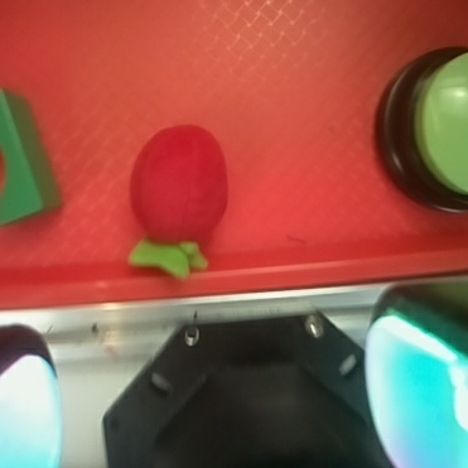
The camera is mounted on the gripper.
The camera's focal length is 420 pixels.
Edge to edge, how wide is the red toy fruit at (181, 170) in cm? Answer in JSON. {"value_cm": 4.2}
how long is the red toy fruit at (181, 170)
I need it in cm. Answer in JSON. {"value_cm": 6.6}
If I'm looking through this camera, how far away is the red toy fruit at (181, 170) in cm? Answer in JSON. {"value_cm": 17.8}
